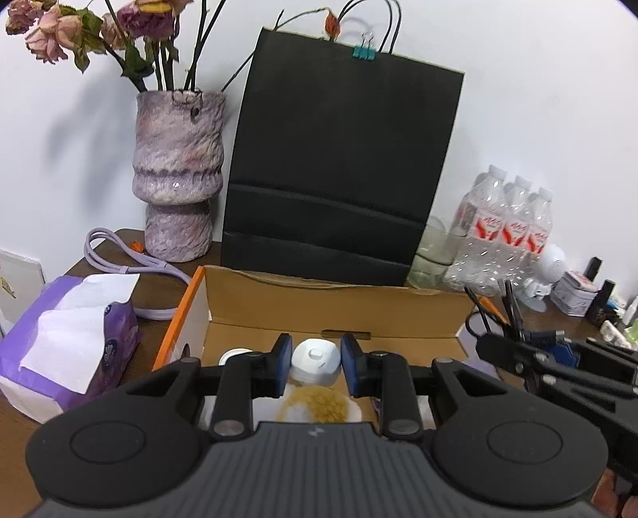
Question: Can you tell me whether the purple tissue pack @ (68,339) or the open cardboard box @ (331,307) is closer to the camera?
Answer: purple tissue pack

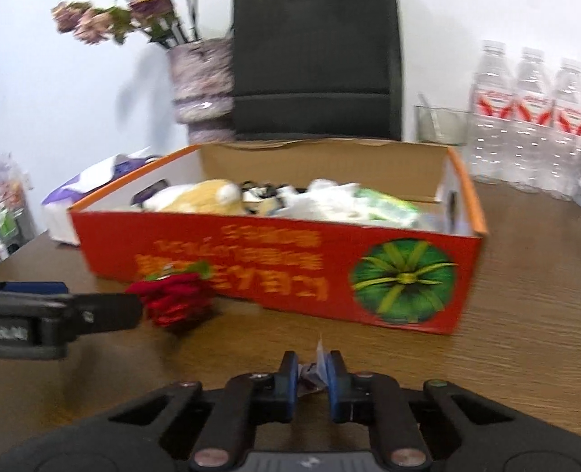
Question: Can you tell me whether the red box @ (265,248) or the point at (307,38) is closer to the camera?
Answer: red box @ (265,248)

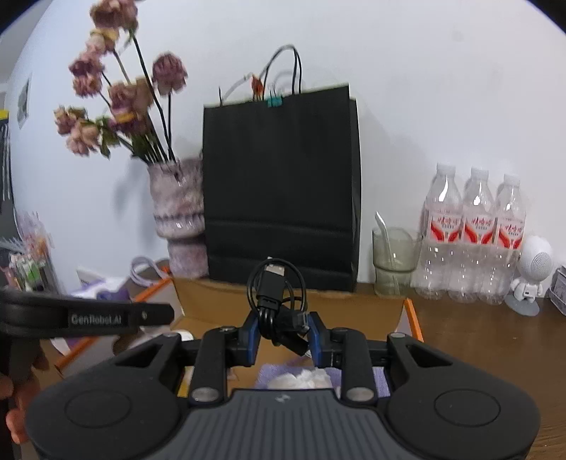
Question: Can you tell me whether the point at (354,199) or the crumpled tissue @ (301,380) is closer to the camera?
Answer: crumpled tissue @ (301,380)

